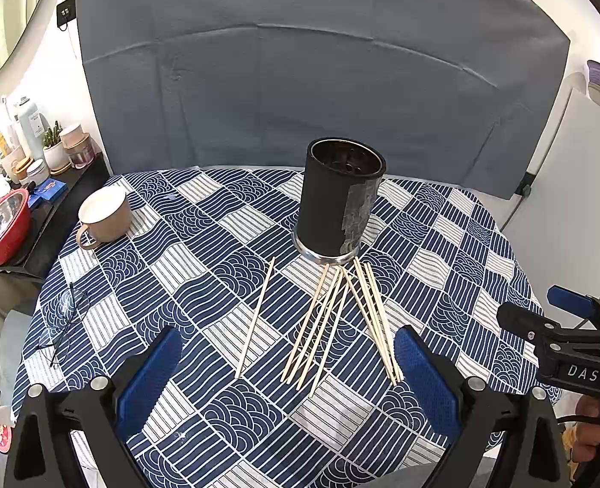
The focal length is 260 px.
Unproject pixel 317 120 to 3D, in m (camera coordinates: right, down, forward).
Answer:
(0.038, -0.256, 0.502)

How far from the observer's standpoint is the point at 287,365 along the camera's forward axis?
0.30 meters

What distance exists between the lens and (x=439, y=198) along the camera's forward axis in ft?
1.93

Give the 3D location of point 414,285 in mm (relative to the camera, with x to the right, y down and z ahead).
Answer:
(192, 68, 408)

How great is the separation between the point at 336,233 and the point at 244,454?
31.0 centimetres

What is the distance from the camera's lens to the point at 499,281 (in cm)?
42.6

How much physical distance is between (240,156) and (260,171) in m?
0.06

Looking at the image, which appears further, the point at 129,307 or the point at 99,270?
the point at 99,270

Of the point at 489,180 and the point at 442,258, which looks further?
the point at 489,180

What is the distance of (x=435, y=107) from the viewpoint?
0.47 meters

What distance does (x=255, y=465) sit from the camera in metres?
0.21

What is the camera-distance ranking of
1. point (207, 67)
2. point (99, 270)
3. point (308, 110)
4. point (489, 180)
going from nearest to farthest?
point (99, 270)
point (207, 67)
point (308, 110)
point (489, 180)

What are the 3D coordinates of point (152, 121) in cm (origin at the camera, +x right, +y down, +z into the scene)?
(-31.3, -26.9, 45.9)

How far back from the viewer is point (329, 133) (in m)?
0.53

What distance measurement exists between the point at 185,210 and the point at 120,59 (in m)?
0.36

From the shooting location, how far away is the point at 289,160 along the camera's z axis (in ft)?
1.89

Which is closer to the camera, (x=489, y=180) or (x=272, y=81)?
(x=272, y=81)

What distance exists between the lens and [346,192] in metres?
0.32

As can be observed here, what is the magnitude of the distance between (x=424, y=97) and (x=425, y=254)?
33.2cm

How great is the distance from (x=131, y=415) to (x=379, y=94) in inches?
22.78

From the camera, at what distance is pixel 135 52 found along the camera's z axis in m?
0.33

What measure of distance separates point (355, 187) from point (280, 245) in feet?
0.56

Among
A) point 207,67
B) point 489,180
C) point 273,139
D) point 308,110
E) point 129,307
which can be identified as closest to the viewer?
point 129,307
